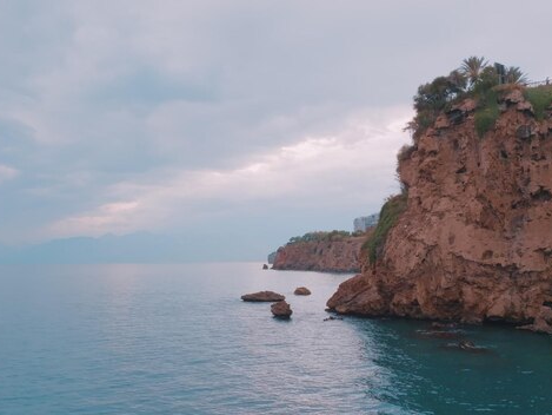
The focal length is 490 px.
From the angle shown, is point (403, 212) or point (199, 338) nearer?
point (199, 338)

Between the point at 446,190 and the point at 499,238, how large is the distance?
753 centimetres

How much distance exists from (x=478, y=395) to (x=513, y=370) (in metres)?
6.96

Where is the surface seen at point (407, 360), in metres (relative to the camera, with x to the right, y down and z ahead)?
(9.97, 11.61, 38.00)

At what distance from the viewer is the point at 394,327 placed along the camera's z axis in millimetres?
53976

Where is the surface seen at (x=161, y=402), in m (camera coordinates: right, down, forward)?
(-6.62, 11.27, 27.82)

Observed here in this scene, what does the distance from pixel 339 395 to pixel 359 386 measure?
2537mm

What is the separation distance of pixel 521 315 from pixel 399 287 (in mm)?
12856

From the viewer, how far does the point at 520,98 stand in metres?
52.7

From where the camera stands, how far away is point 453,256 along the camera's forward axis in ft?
173

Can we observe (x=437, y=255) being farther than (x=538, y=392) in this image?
Yes

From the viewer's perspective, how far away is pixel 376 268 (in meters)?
60.7

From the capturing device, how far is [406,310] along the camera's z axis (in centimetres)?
5867

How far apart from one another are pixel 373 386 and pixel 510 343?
706 inches

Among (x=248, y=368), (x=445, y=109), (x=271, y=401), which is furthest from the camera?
(x=445, y=109)

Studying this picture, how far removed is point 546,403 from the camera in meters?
27.6

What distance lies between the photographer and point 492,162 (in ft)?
176

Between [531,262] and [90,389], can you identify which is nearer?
[90,389]

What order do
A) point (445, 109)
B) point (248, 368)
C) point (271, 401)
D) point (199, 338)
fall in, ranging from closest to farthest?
1. point (271, 401)
2. point (248, 368)
3. point (199, 338)
4. point (445, 109)

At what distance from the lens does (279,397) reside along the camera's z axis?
29.1 m

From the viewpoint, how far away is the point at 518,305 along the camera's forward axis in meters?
50.3

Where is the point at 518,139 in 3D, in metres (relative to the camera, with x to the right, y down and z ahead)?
(24.86, -6.97, 52.28)

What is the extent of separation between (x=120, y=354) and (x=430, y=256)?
33791 millimetres
